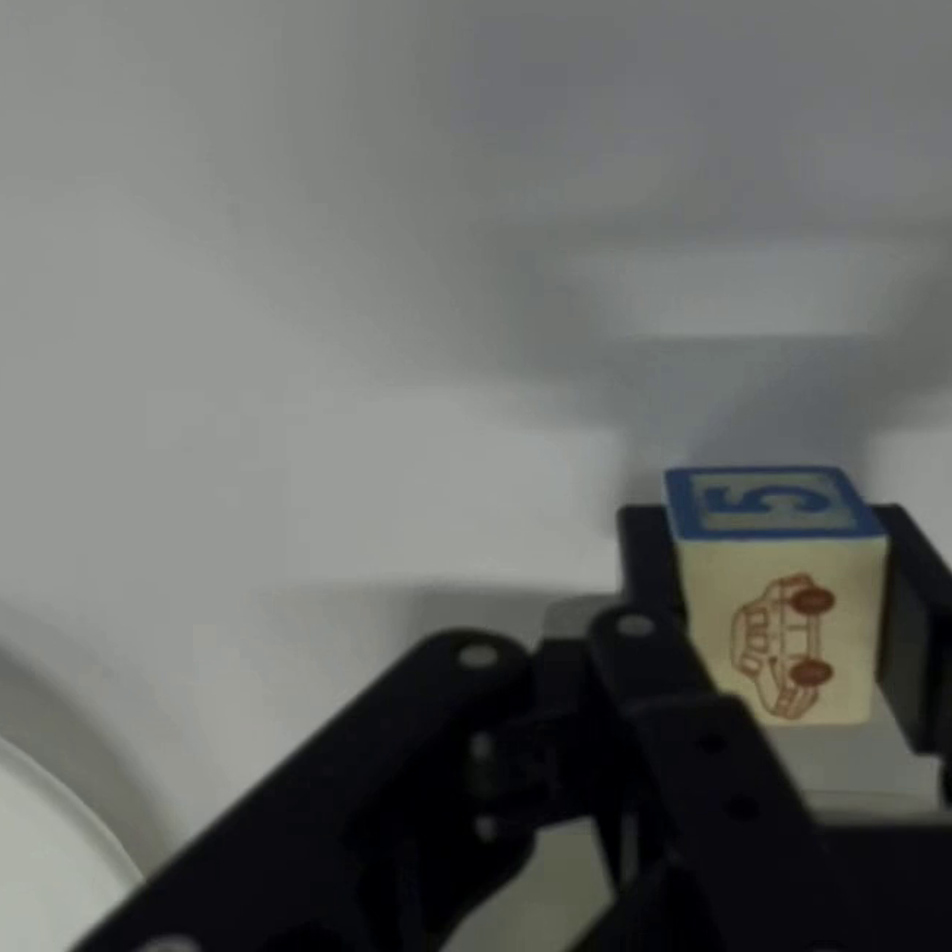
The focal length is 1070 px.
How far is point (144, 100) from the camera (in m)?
0.162
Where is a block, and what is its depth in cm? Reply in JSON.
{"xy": [778, 537], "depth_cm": 15.0}
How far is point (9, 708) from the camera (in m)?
0.192
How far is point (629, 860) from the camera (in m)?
0.105
